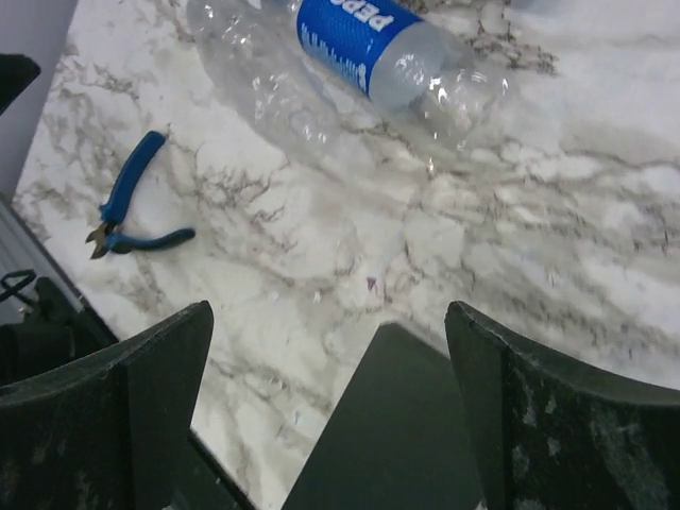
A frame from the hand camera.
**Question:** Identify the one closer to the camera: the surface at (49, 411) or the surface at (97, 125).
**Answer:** The surface at (49, 411) is nearer.

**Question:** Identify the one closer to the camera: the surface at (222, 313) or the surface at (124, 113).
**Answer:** The surface at (222, 313) is nearer.

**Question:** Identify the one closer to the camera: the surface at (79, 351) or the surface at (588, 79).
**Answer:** The surface at (588, 79) is nearer.

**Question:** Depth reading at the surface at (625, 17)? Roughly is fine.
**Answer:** The depth is 223 mm.

